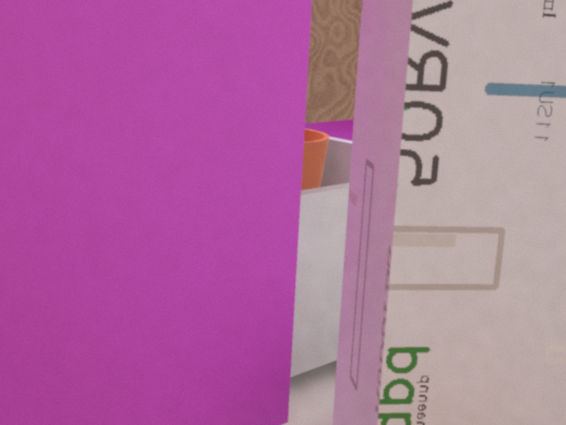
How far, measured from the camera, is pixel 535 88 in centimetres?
21.5

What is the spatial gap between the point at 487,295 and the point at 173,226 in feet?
0.505

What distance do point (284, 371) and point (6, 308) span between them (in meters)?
0.155

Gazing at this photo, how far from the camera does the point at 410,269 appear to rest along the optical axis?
0.729ft

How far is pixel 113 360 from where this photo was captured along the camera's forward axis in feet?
1.104

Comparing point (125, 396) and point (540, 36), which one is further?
point (125, 396)

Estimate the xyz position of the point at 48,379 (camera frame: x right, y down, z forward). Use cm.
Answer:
(-8.7, 6.2, 31.7)

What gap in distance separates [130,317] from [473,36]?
0.618ft

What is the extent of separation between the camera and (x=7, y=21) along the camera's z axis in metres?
0.278

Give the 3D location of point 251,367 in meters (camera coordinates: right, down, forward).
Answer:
(-0.015, 0.072, 0.393)

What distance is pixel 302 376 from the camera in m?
0.473

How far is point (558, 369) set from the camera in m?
0.235

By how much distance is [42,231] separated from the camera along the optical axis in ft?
0.993

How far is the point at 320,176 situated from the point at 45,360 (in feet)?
0.981

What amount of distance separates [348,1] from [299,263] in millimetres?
132

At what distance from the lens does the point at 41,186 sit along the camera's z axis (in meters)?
0.299

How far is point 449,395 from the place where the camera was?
0.233 meters

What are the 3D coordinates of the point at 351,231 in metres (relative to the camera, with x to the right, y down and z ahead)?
(0.022, 0.006, 0.266)

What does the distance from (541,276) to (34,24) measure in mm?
181
